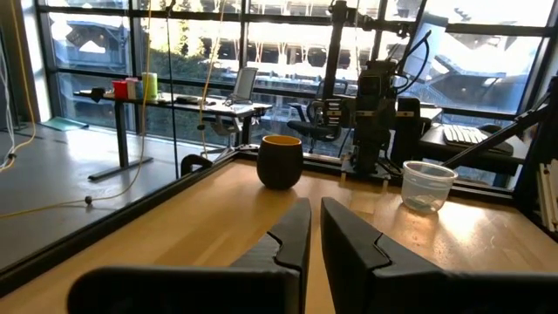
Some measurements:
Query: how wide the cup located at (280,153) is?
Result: Approx. 9.9 cm
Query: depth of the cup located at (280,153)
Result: Approx. 59.3 cm
